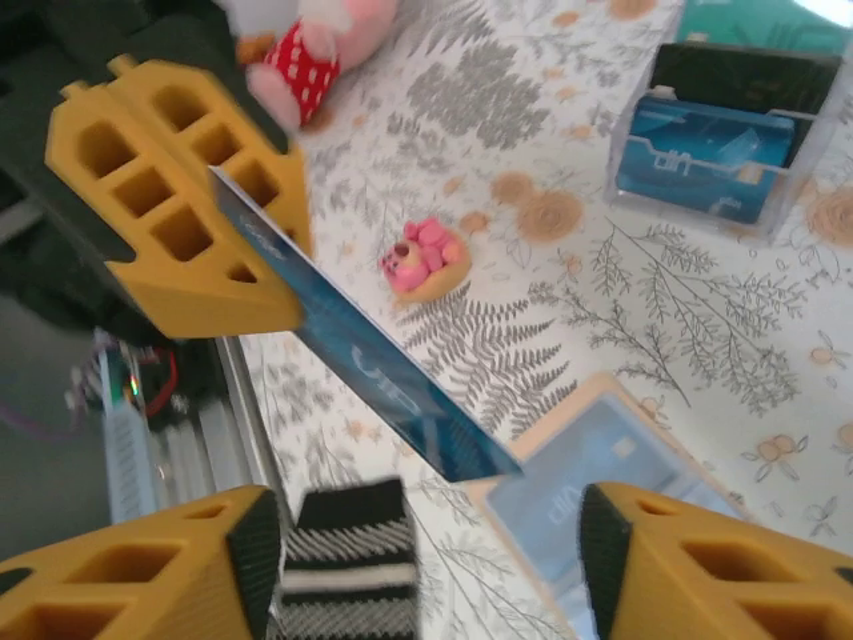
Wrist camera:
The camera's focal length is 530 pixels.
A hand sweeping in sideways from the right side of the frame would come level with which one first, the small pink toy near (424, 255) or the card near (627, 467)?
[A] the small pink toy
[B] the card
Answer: B
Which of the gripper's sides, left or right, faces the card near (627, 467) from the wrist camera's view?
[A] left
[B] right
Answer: B
